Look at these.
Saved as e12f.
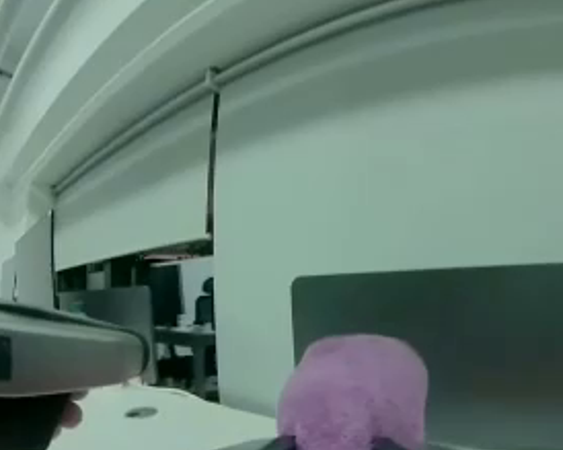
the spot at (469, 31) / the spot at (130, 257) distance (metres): 1.51
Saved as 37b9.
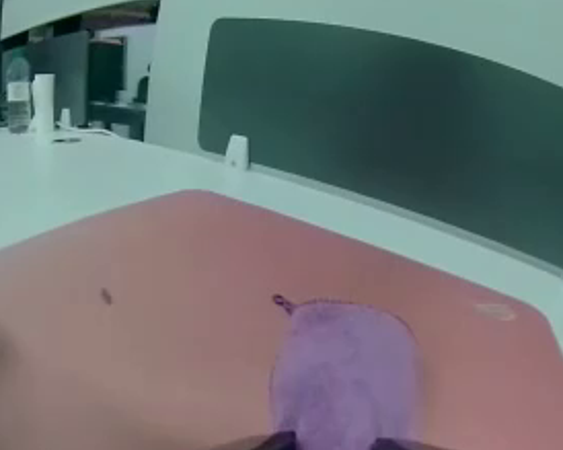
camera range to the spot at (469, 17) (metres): 0.54
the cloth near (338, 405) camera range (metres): 0.10
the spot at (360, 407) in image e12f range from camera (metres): 0.10
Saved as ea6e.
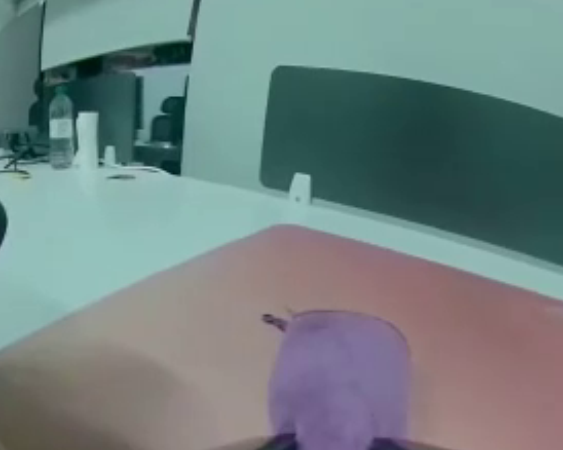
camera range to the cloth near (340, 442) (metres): 0.09
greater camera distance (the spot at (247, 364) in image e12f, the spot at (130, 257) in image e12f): spot at (130, 257) in image e12f
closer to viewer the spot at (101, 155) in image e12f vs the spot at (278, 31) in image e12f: spot at (278, 31) in image e12f
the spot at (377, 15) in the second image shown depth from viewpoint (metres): 0.63
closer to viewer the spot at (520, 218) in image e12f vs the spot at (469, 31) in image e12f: spot at (520, 218) in image e12f
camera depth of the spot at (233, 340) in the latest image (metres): 0.19
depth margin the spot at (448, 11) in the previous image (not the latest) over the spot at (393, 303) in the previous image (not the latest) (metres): 0.33
